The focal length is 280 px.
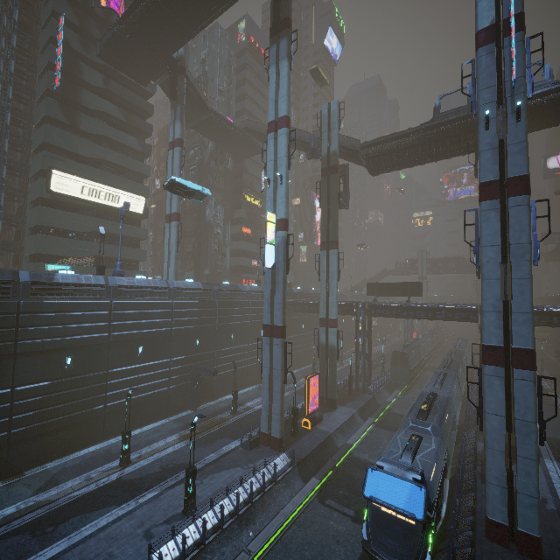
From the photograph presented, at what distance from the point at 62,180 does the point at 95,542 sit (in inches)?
1288

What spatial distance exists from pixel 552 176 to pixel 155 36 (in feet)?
323

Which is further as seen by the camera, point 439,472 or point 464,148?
point 464,148

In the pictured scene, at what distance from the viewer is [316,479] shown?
19.9m

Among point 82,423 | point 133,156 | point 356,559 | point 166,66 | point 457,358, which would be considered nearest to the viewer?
point 356,559

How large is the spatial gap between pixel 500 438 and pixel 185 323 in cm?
2710

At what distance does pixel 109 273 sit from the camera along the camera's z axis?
115 feet

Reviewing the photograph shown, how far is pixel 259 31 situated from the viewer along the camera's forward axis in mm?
57062

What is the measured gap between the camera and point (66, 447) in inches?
853

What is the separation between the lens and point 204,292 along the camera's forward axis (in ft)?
110

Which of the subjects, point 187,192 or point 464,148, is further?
point 464,148

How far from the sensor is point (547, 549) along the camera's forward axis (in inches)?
561

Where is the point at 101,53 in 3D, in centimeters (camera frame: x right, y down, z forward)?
(-2101, -2656, 3288)

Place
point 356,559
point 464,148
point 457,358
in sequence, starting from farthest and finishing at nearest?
point 457,358 → point 464,148 → point 356,559

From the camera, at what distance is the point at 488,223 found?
15445 millimetres

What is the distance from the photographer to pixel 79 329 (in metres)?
22.3

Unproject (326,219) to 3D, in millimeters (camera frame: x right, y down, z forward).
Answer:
(5585, -7255, 33406)

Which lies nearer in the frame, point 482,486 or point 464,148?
point 482,486

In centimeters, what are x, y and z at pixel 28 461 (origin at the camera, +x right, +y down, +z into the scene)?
(-1786, 1289, 1988)

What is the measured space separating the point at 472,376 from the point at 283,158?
148ft

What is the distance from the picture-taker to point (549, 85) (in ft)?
76.9

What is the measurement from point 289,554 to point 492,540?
34.8 ft

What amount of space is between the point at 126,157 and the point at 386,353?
62.3m
